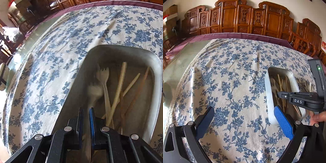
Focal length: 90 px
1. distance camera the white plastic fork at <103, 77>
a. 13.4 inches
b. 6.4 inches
b
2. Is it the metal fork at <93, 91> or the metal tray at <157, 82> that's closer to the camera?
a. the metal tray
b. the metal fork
a
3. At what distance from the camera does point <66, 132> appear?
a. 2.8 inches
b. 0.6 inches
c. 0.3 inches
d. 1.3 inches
a
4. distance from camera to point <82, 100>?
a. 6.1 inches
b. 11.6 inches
a
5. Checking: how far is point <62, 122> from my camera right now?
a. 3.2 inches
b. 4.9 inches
b
